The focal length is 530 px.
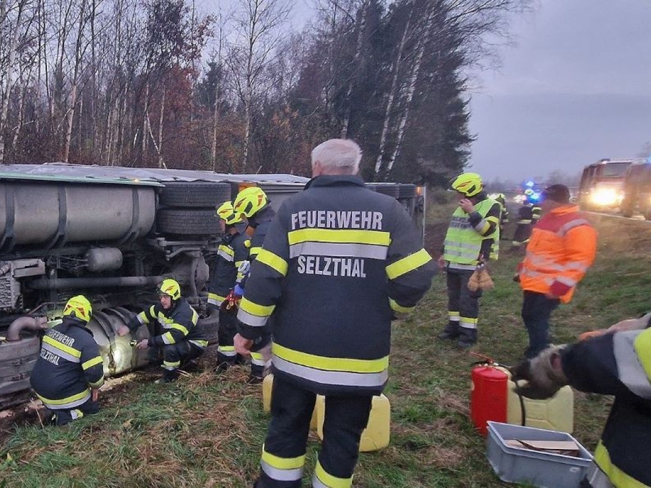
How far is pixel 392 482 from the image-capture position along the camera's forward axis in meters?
2.70

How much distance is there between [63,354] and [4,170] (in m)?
1.85

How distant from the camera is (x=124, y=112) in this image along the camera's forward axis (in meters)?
12.7

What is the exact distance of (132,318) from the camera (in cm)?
482

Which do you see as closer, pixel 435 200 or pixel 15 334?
pixel 15 334

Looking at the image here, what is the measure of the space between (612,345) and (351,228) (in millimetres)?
1090

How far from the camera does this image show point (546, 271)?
3944 millimetres

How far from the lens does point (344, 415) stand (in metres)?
2.16

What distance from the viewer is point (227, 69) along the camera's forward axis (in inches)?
635

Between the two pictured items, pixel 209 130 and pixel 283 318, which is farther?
pixel 209 130

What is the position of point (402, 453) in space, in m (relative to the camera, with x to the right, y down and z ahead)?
(0.44, 1.19, 2.99)

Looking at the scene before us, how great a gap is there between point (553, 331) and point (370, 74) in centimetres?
1250

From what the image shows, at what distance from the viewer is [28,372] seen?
3.97m

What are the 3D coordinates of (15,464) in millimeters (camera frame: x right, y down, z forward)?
(-1676, 1193, 2868)

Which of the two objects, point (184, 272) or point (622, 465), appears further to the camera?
point (184, 272)

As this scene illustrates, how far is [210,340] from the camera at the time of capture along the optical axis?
17.5ft

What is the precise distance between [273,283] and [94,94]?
13080mm

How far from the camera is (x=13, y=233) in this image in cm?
377

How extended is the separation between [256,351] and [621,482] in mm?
2779

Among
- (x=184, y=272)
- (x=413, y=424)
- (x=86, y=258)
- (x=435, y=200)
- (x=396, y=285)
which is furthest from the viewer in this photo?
(x=435, y=200)

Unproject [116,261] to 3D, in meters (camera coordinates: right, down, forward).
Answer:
(-1.82, 0.16, 4.62)

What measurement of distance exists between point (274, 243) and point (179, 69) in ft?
45.4

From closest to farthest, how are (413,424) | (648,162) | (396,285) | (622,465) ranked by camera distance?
(622,465)
(396,285)
(413,424)
(648,162)
